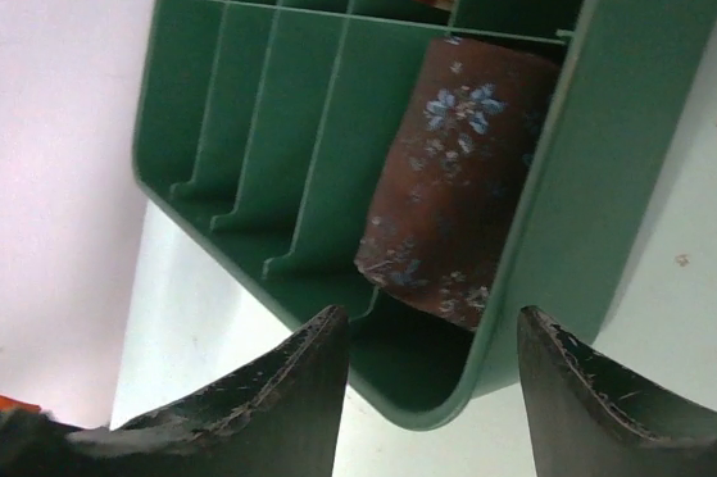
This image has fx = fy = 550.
The lateral shift required before the jaws line up with the green divided box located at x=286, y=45 is 7cm to the left.
Relative to the camera, the green divided box sits at a depth of 26cm.
